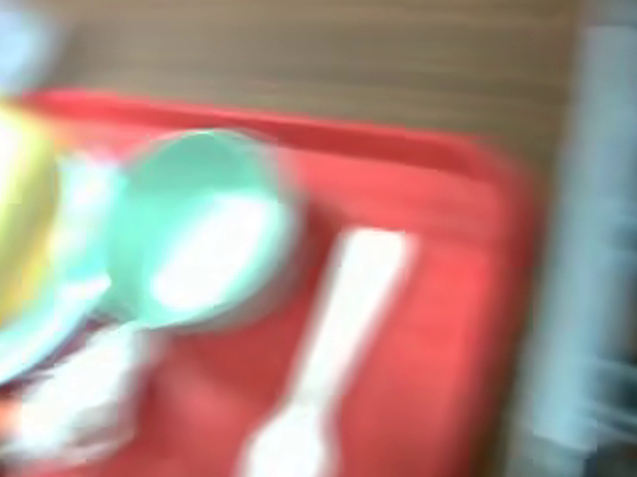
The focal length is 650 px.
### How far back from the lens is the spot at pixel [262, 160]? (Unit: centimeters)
Approx. 35.8 cm

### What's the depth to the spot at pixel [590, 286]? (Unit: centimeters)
Approx. 21.9 cm

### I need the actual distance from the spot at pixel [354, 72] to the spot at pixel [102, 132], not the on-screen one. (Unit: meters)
Approx. 0.191 m

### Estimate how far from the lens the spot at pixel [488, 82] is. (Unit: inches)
Approx. 15.5 in

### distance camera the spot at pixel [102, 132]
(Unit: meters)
Approx. 0.472 m

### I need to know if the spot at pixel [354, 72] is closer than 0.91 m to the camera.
Yes

